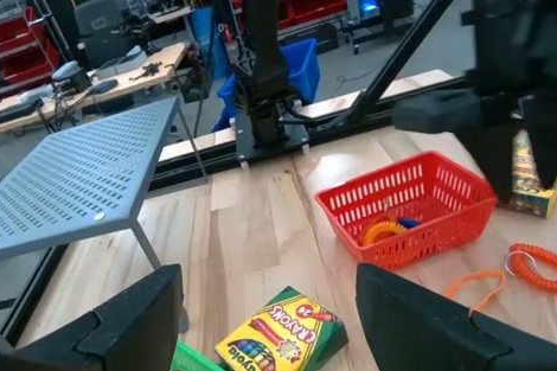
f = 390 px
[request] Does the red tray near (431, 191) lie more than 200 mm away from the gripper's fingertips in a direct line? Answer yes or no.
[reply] Yes
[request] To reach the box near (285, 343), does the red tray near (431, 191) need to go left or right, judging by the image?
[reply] left
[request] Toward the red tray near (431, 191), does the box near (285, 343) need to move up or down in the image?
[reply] up
